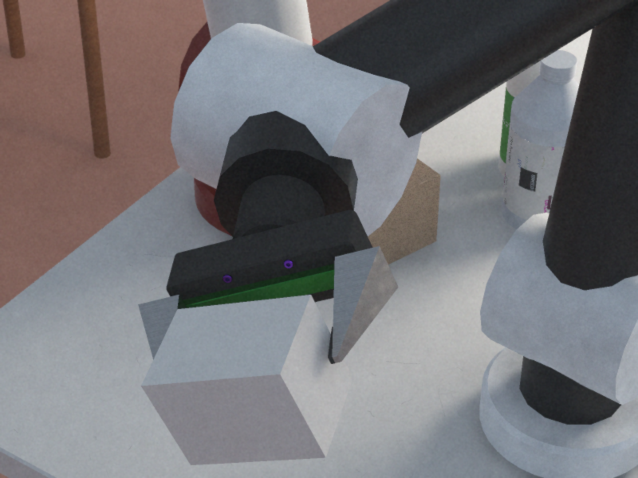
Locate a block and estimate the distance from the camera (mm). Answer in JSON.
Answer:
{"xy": [249, 382], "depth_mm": 673}

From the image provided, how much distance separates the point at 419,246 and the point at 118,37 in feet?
5.543

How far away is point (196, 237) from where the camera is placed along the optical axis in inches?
51.36

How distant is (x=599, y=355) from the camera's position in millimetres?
1002

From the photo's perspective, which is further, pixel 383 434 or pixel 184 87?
pixel 383 434

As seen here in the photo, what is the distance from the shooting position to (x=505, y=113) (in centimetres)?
134.4

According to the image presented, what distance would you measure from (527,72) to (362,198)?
0.490m

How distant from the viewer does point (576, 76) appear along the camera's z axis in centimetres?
151.3

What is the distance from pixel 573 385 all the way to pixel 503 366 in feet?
0.275

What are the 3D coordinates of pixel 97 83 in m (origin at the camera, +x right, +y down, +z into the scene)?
(-0.364, -0.257, 2.454)

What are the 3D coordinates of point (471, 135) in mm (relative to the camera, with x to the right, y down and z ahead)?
(146, -99, 1429)

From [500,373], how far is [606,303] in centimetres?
14.5

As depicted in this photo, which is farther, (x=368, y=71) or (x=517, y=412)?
(x=517, y=412)

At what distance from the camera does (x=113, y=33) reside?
2.874 m

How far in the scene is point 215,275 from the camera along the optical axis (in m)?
0.765

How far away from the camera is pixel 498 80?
878 mm

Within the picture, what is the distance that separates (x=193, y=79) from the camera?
0.855 metres

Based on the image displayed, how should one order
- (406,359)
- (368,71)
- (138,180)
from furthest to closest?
(138,180) > (406,359) > (368,71)
